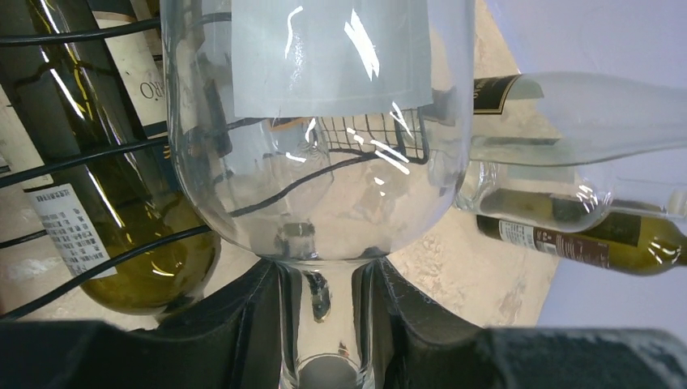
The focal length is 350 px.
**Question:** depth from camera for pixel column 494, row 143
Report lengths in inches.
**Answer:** The camera is 12.7 in from pixel column 494, row 143.

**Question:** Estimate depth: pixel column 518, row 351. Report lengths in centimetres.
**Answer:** 3.2 cm, roughly.

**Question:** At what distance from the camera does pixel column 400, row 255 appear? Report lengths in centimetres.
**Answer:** 40.9 cm or so.

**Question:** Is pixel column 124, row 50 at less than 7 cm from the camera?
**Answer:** no

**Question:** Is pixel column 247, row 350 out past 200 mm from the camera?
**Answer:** no

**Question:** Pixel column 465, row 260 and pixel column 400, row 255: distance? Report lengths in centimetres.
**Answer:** approx 14.0 cm

